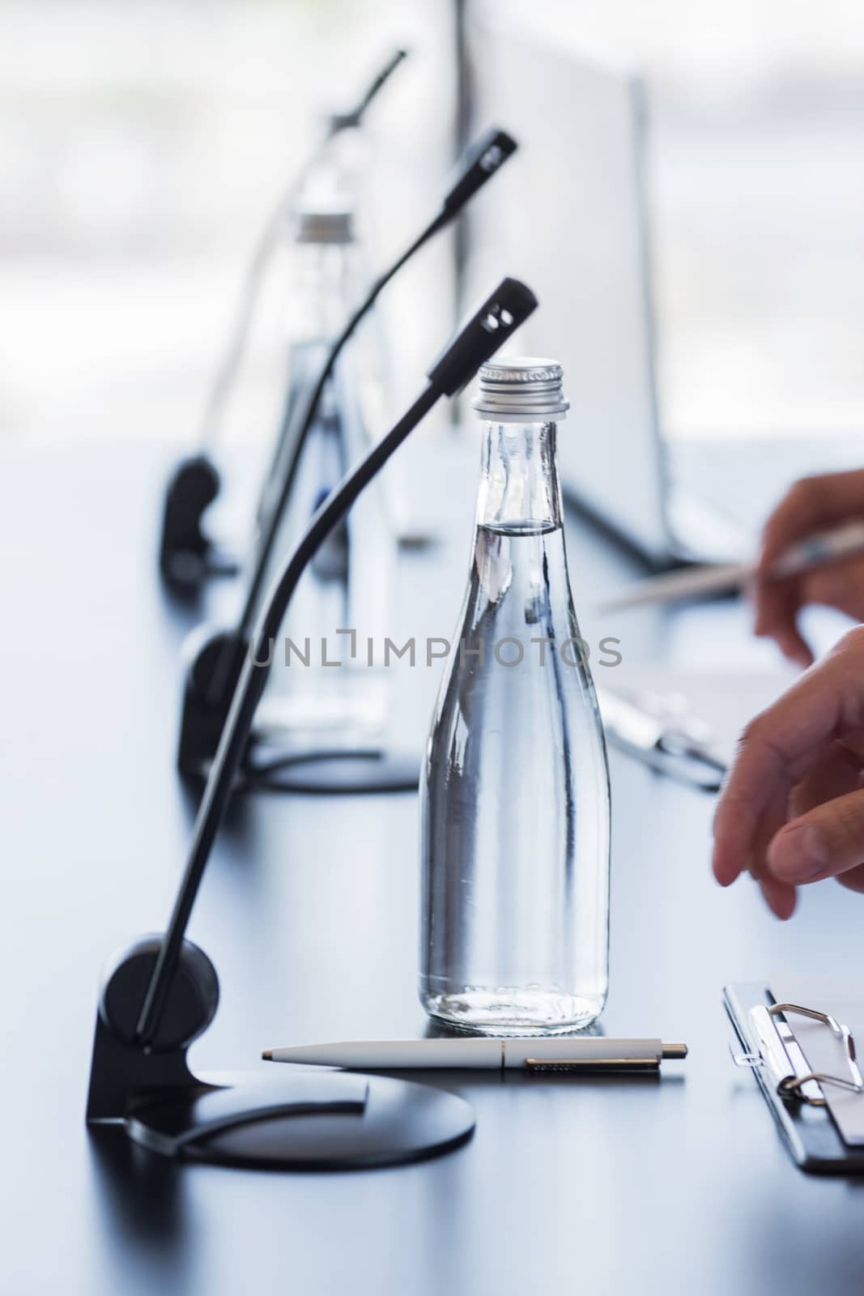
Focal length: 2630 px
Report the depth value at the white pen at 487,1051. Use centimetres.
approximately 87.2 cm
Depth reading at the pen clip at 591,1066? Use centimetres.
approximately 87.6 cm
Which sits further from the lens, the spot at pixel 281,756 or the glass water bottle at 518,753?
the spot at pixel 281,756
does the camera sit more than 100 cm from the gooseneck microphone at 184,972
nope
How far off is the silver bottle cap at 521,390 from the gooseneck microphone at 184,972? Use centimetres.
approximately 21.5 cm
Estimate the distance between the camera and the silver bottle cap at 521,390. Use centimetres.
approximately 84.3 cm
